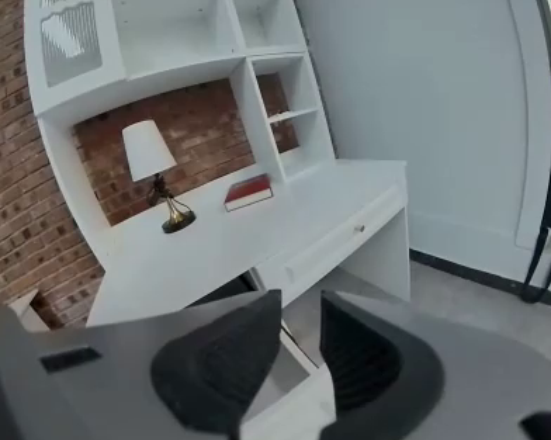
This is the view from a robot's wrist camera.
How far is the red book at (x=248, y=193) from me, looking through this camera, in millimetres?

Approximately 764 mm.

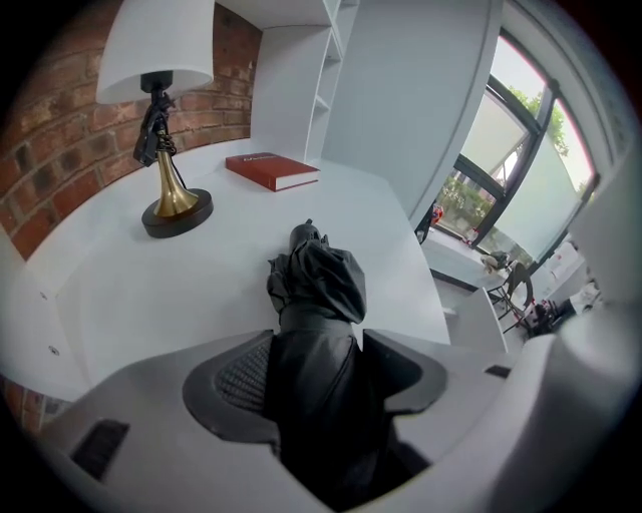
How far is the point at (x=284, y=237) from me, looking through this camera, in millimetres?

Approximately 233 mm.

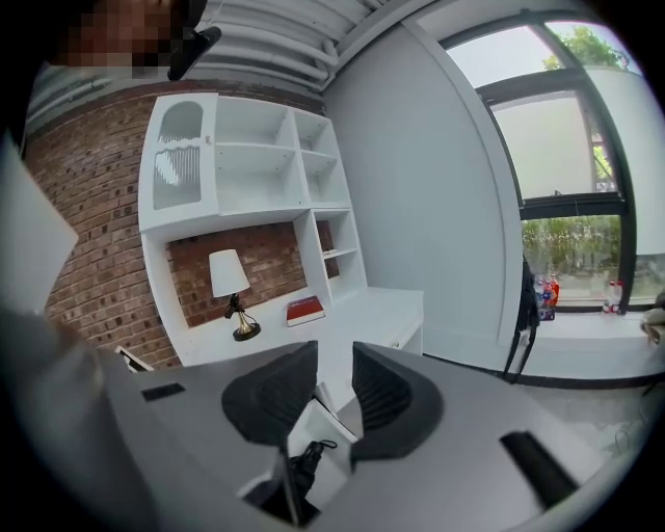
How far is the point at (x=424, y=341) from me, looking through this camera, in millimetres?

Approximately 1077 mm.

